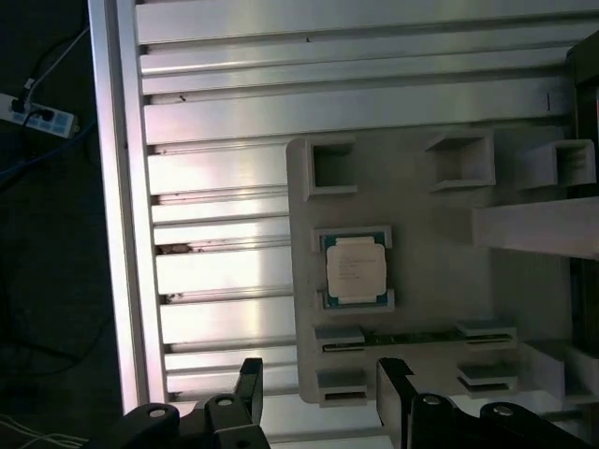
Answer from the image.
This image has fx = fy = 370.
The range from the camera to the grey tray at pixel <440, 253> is 28.7 cm.
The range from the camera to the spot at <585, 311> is 28.2 cm.
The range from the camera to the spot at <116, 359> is 112.5 cm.
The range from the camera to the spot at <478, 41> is 29.0 cm.
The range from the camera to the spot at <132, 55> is 28.9 cm.
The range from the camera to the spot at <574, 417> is 29.9 cm.
